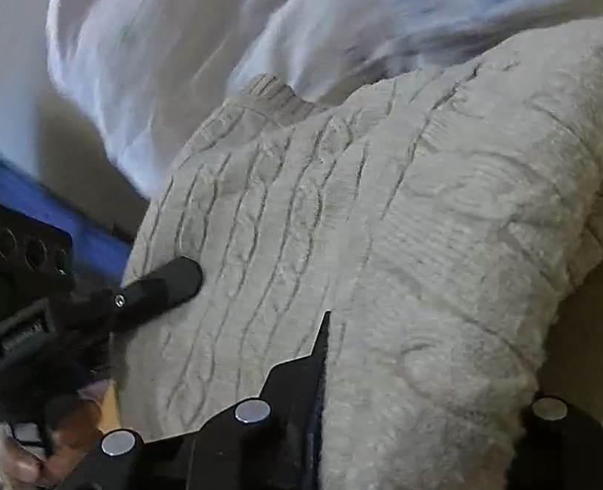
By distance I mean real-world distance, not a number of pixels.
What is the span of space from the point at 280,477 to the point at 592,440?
0.177 ft

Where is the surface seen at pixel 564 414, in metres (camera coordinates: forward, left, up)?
(0.070, -0.047, -0.033)

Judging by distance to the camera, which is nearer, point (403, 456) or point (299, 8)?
point (403, 456)

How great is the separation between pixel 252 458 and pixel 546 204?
7.3cm

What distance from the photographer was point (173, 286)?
8.05 inches

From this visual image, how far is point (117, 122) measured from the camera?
46.4 cm

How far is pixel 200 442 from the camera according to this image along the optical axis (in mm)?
75

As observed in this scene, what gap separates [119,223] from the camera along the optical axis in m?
1.180

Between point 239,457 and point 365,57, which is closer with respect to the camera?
point 239,457

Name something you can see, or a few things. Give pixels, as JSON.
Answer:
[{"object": "sweater", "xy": [403, 210]}]

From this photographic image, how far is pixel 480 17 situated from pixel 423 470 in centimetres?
21.1

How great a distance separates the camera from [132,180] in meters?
0.594

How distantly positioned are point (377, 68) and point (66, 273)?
0.260m

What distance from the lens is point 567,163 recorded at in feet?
0.256

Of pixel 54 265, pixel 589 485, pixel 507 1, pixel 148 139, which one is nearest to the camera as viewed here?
pixel 589 485

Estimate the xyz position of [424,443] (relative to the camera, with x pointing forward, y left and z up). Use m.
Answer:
(0.066, -0.018, -0.032)

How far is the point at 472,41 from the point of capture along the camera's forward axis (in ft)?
0.695

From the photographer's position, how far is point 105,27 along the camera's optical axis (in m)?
0.366
